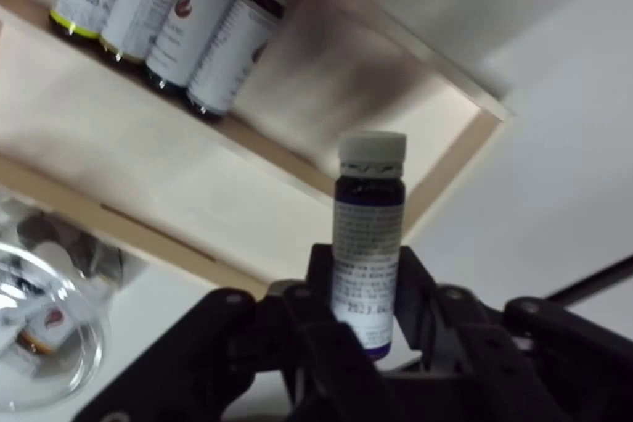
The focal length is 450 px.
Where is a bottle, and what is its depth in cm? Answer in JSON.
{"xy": [365, 247], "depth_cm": 15.1}
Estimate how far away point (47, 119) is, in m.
0.254
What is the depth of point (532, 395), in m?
0.081
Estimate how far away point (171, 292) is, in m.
0.315
